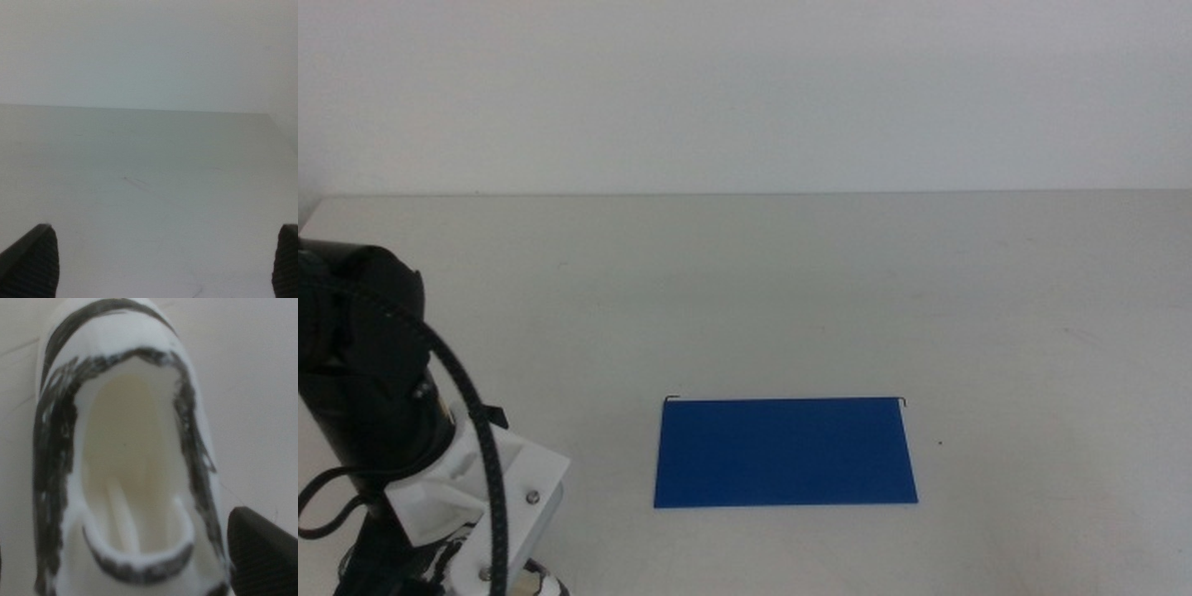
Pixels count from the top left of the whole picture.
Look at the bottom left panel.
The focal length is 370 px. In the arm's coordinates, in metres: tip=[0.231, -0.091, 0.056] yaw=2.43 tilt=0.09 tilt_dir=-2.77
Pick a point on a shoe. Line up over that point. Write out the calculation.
Shoe: pixel (125, 455)
Going straight down, the gripper lands at: (116, 544)
Offset right in the picture ≈ 0.004 m
Offset up in the picture ≈ 0.025 m
Picture right, in the arm's axes = (cos(yaw), sin(yaw)) = (cos(2.43), sin(2.43)) = (-0.757, 0.653)
Picture up, in the arm's axes = (-sin(yaw), cos(yaw)) = (-0.653, -0.757)
Move = offset right × picture right + offset up × picture up = 0.004 × (-0.757, 0.653) + 0.025 × (-0.653, -0.757) = (-0.019, -0.016) m
New position = tip + move = (0.231, -0.091) + (-0.019, -0.016) = (0.212, -0.107) m
Length of the move = √((-0.019)² + (-0.016)²) = 0.025 m
Already lined up (within 0.02 m)? 0.025 ≥ 0.02, so no
